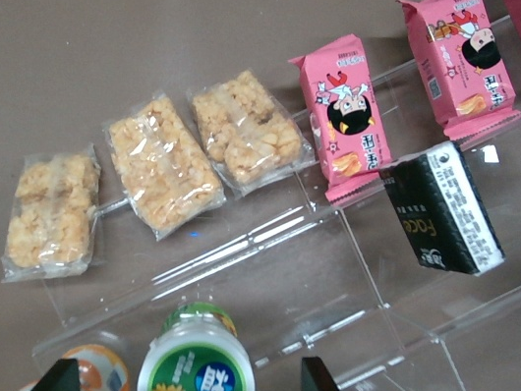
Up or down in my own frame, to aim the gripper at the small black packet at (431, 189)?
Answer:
Up.
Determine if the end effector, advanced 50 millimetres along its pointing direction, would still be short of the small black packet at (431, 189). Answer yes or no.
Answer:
Yes.
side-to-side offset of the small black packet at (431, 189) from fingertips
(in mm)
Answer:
Right by 128 millimetres.
